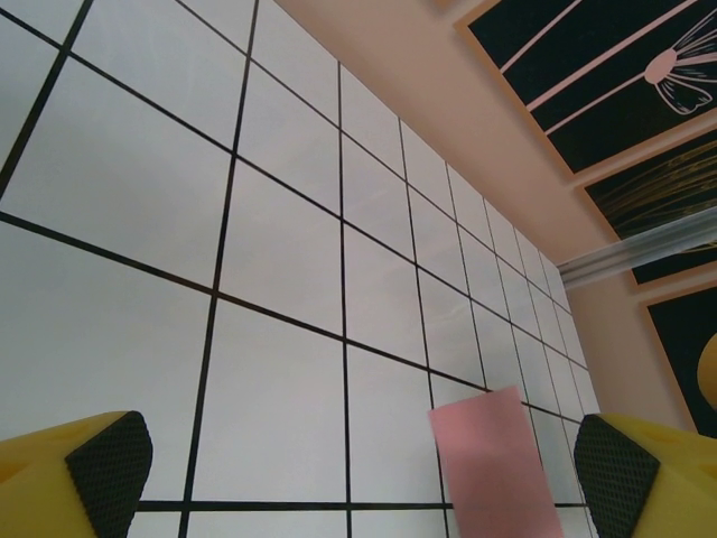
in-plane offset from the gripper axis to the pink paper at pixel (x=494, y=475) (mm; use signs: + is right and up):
97, -200
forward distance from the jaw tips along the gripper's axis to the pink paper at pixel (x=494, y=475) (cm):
15.1
